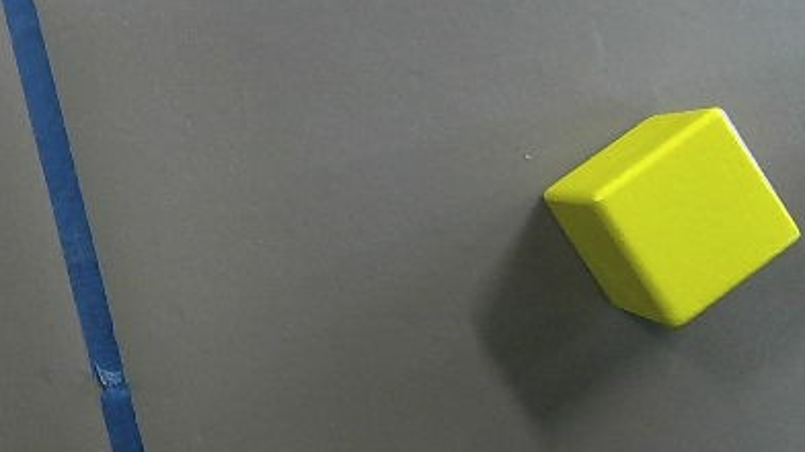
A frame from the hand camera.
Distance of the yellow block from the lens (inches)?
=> 11.2
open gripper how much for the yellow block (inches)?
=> 2.5
